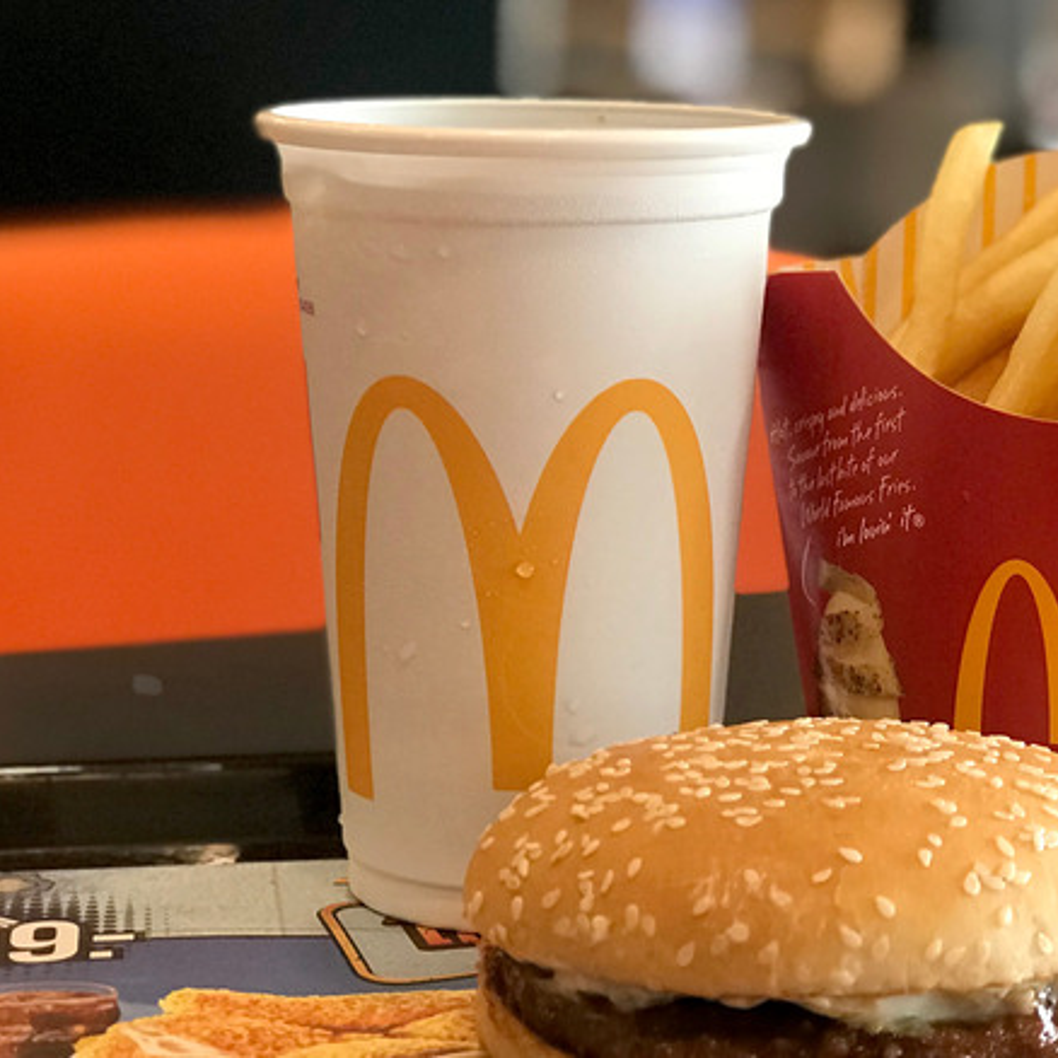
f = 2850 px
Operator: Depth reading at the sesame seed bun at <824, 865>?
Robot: In this image, the depth of the sesame seed bun at <824, 865> is roughly 39.8 cm.
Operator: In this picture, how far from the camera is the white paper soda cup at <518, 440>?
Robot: The distance from the camera to the white paper soda cup at <518, 440> is 44.8 cm.
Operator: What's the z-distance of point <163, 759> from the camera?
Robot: The camera is separated from point <163, 759> by 50.1 cm.
